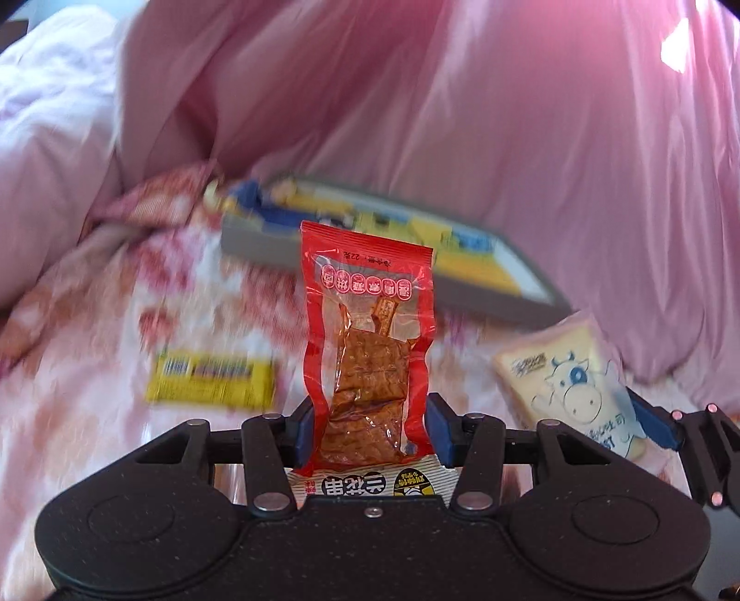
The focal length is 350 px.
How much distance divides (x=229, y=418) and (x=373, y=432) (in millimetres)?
161

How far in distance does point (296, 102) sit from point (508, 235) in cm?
39.6

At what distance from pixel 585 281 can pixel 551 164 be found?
0.21 metres

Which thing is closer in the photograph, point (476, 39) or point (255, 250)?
point (255, 250)

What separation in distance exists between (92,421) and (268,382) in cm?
15.6

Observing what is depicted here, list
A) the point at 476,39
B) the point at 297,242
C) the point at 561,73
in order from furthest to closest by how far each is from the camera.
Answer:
the point at 561,73 > the point at 476,39 > the point at 297,242

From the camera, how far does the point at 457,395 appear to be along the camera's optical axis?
327 millimetres

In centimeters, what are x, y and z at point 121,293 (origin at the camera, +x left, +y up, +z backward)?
(25.7, 2.6, -28.2)

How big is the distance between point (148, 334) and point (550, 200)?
23.07 inches

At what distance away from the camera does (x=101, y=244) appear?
0.926ft

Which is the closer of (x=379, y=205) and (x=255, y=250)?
(x=255, y=250)

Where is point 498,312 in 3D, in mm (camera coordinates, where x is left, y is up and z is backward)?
(-120, 6, -315)

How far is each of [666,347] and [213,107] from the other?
78.8 cm

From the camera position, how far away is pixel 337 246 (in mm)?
170

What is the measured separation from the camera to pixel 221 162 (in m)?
0.41

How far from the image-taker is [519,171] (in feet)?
1.54

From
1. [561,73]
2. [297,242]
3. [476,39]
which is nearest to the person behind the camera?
[297,242]

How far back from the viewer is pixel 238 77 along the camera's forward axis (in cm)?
32.1

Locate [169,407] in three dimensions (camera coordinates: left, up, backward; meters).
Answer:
(0.161, -0.070, -0.232)

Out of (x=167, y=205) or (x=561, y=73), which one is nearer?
(x=167, y=205)

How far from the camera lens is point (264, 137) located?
1.439 feet

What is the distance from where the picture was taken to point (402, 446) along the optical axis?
0.13 meters

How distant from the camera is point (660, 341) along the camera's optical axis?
17.76 inches
